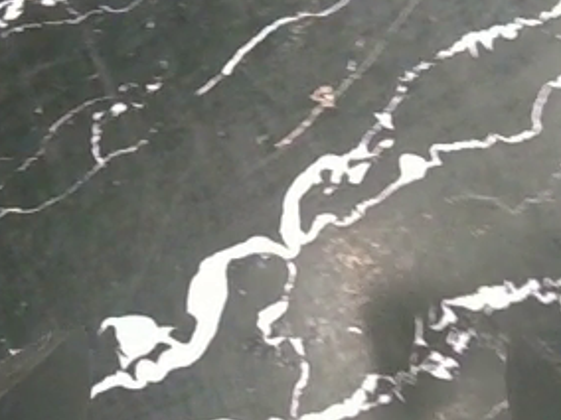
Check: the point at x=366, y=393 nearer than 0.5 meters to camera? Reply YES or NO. YES
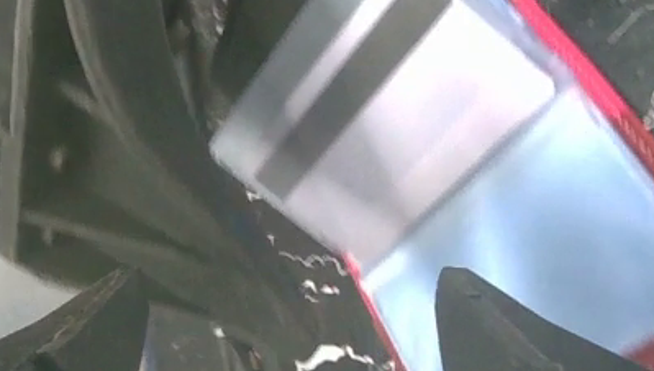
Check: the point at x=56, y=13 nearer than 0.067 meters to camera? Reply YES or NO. NO
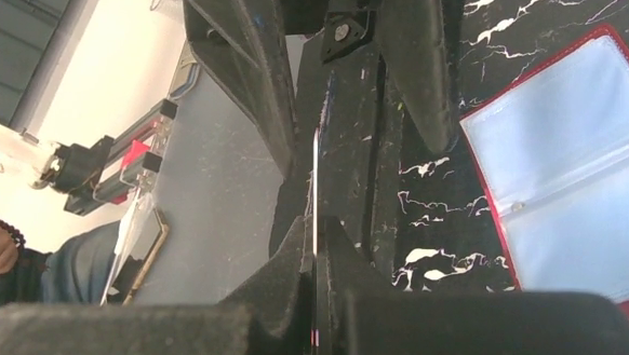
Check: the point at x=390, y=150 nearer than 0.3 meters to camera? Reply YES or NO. NO
